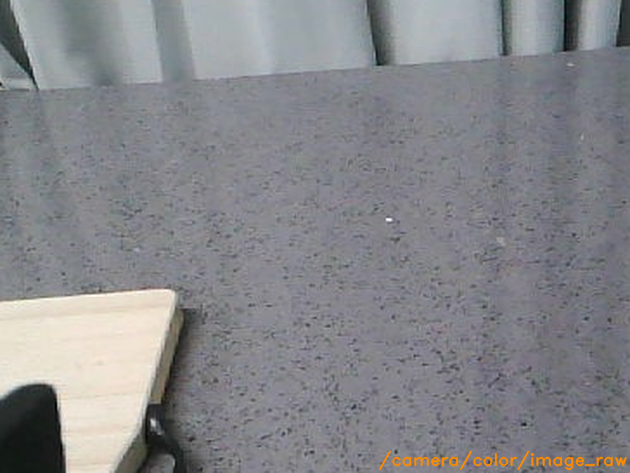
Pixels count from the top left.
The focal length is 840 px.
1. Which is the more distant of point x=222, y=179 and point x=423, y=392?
point x=222, y=179
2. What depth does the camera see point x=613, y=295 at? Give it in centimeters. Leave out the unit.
44.0
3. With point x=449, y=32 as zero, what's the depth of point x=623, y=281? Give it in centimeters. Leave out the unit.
-26.4
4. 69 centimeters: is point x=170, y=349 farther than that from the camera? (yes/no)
no
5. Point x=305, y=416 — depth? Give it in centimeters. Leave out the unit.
39.5
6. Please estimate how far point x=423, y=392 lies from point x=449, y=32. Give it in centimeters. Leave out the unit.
40.6
